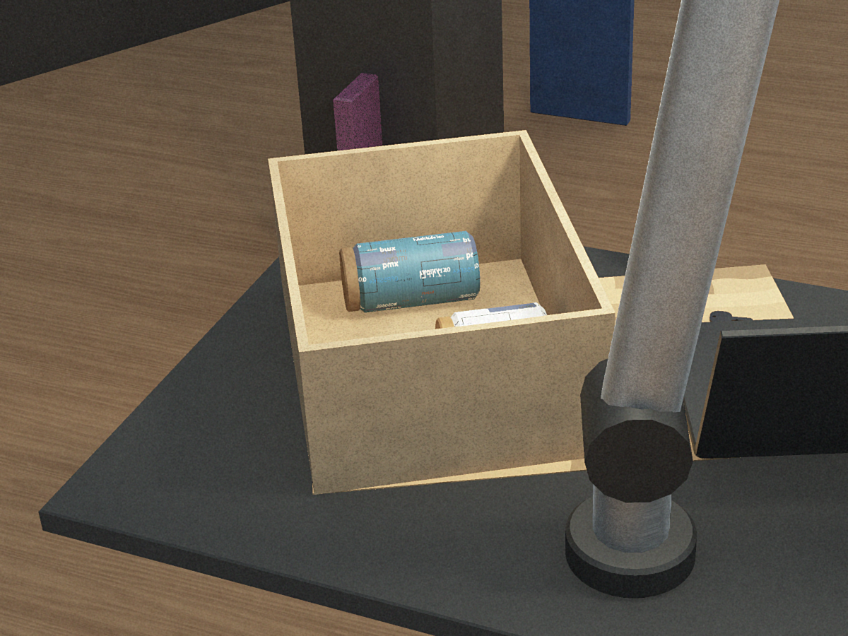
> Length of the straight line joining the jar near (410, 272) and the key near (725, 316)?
approximately 0.36 m
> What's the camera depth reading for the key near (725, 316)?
approximately 1.74 m
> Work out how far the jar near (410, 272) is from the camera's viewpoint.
approximately 1.74 m
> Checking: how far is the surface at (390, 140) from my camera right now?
approximately 3.06 m
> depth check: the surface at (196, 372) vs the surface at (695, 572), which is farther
the surface at (196, 372)
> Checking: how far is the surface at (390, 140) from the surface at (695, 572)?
approximately 1.78 m
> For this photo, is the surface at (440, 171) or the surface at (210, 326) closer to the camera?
the surface at (440, 171)
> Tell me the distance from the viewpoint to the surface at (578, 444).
approximately 1.54 m
